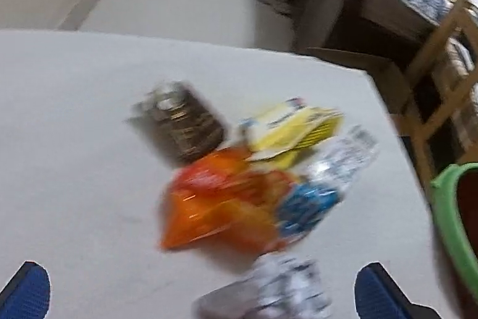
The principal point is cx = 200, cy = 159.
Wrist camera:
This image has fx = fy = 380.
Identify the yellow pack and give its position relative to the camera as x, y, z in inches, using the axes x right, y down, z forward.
(3.4, -1.3, 14.3)
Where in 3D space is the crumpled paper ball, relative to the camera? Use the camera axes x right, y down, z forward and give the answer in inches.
(1.7, 3.6, 9.6)
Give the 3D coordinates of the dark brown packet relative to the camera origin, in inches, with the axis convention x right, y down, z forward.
(-0.8, -1.5, 14.0)
